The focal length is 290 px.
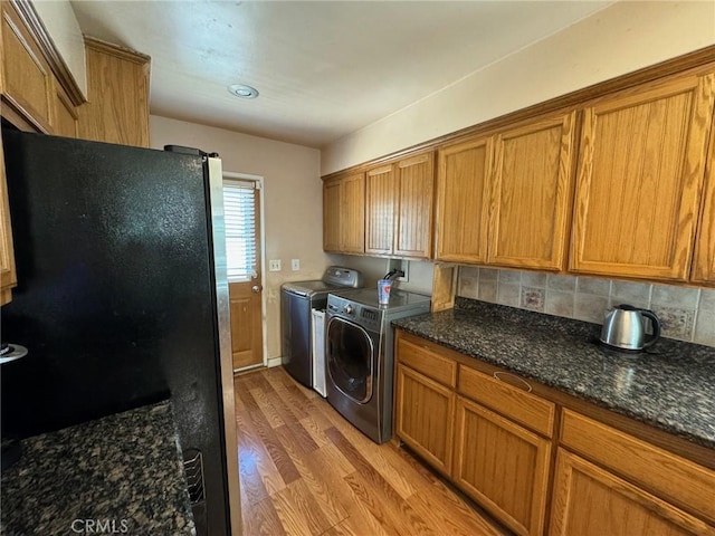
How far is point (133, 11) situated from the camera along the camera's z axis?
4.11ft

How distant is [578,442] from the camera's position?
3.73ft

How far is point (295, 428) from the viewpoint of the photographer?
2.24 metres

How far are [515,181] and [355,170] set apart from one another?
1.52 m

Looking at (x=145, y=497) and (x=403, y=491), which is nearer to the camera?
(x=145, y=497)

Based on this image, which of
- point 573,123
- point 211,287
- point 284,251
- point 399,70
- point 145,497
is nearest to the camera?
point 145,497

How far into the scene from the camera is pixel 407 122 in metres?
2.14

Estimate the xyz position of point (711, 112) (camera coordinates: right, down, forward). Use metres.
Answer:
(1.25, -0.55, 1.03)

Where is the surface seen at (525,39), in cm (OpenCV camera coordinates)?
(80, -109, 140)

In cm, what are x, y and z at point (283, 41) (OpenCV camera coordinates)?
(-37, -111, 145)

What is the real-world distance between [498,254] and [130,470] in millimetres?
1743

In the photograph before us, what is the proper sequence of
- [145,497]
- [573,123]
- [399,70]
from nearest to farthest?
[145,497] → [573,123] → [399,70]

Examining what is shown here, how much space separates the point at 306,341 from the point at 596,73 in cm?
259

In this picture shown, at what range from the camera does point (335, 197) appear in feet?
10.1

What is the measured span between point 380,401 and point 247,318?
5.58 ft

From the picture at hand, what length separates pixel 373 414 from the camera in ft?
6.73

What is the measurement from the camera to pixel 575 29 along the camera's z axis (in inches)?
50.8

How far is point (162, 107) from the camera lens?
7.38 feet

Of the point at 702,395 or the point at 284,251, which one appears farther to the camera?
the point at 284,251

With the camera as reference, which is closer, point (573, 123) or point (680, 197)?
point (680, 197)

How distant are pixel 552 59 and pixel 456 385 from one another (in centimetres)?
167

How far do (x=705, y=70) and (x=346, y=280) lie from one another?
2.51m

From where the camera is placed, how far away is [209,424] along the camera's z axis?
3.46ft
